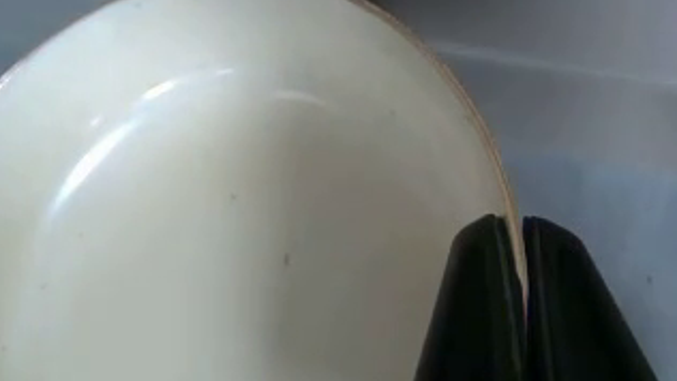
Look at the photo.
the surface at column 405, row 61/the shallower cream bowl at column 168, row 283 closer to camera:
The surface at column 405, row 61
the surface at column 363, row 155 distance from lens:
16.3 cm
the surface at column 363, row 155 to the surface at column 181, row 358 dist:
6.7 cm
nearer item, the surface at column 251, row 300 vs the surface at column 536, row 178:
The surface at column 251, row 300
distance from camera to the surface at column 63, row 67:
18.0 cm
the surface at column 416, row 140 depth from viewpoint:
15.4 cm
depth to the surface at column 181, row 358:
17.7 cm
